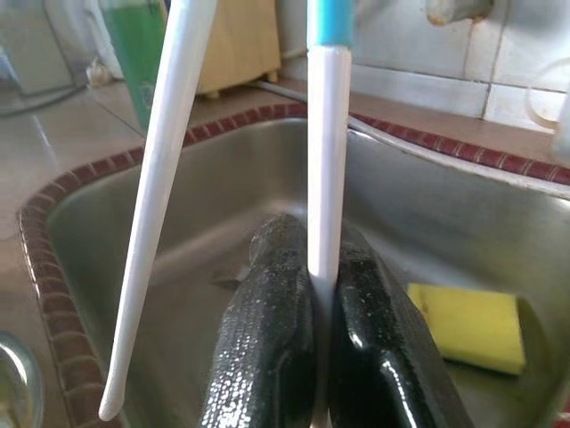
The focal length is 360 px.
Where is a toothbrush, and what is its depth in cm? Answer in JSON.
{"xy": [191, 18], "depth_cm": 6.2}
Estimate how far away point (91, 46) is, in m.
0.706
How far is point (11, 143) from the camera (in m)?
0.461
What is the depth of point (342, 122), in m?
0.062
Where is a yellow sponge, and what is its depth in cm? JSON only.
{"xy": [474, 325], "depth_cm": 31.5}
